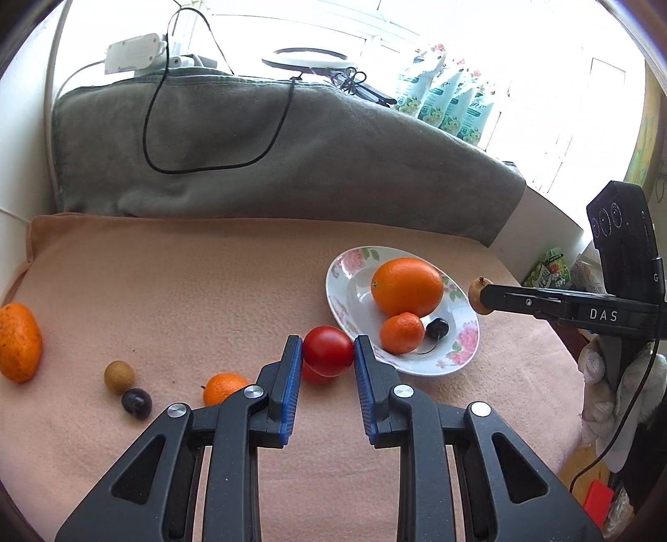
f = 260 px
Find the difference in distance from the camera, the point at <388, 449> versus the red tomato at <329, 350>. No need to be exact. 5 centimetres
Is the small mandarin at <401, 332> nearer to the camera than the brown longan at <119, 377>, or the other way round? the brown longan
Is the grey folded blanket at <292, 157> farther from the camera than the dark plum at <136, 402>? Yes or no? yes
